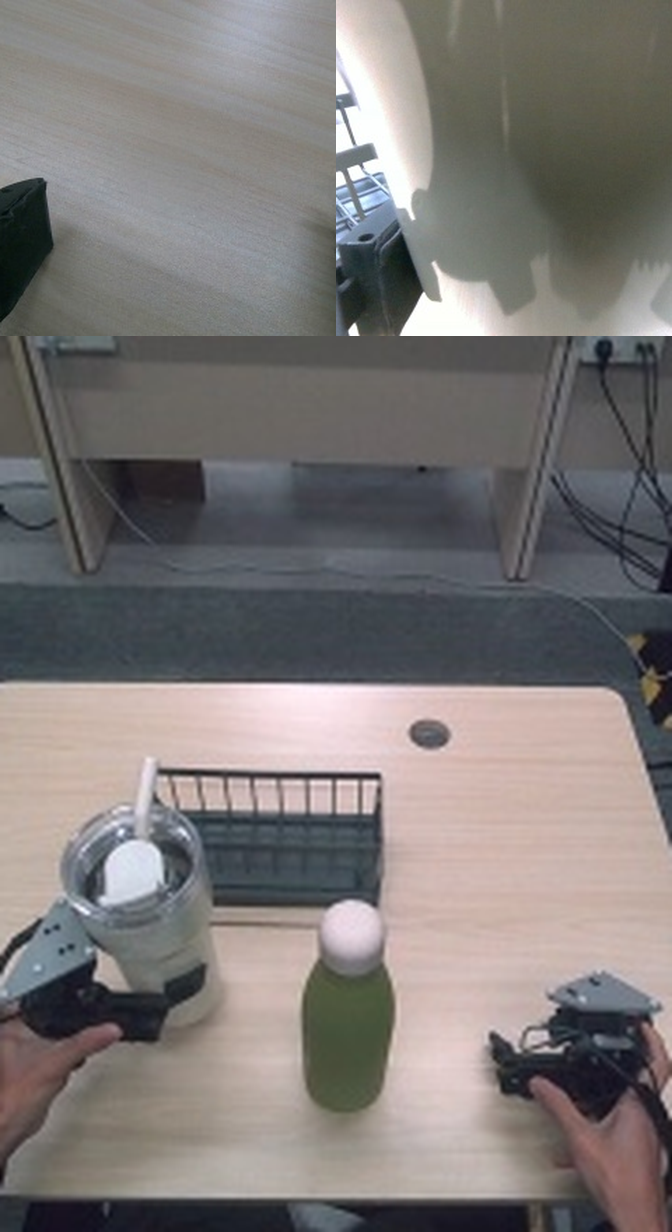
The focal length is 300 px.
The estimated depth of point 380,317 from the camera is 7.3 cm.
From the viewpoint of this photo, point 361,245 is 6.8 cm away.
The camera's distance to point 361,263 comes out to 6.9 cm.
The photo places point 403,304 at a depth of 7.8 cm.
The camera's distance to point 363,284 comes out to 7.1 cm.
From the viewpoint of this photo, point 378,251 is 6.9 cm away.
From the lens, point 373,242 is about 6.9 cm away.
